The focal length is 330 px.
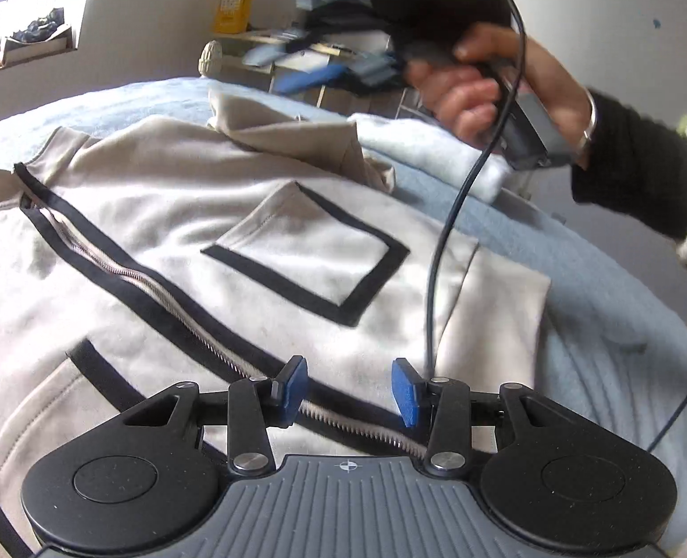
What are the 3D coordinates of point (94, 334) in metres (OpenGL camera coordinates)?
(-0.137, -0.029, -0.144)

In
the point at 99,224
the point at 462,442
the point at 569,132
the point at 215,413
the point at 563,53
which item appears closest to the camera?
the point at 462,442

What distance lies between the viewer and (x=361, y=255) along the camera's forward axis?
26.7cm

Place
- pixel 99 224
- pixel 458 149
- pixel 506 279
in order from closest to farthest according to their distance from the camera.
pixel 99 224, pixel 506 279, pixel 458 149

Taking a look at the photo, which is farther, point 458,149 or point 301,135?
point 458,149

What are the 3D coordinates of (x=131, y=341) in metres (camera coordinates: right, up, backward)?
(-0.114, -0.033, -0.151)

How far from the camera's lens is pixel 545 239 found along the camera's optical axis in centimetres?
46.8

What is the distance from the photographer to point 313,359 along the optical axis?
17.8 centimetres

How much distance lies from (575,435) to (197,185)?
0.307 metres

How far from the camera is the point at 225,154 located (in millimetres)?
287

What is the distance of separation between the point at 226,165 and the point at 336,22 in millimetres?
169

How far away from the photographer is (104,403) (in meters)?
0.119

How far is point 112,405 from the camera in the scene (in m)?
0.120

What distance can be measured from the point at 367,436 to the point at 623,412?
257 millimetres

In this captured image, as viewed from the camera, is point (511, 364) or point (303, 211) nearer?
point (511, 364)

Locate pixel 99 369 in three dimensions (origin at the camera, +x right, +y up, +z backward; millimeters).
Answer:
(-123, -45, -131)

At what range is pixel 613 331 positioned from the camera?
310mm

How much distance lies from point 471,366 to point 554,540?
0.584ft

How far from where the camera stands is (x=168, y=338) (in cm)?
16.1

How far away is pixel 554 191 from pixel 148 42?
2.120 metres

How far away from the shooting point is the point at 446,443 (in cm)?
6.5

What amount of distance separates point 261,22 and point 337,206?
5.971 feet

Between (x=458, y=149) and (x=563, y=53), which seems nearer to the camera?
(x=458, y=149)
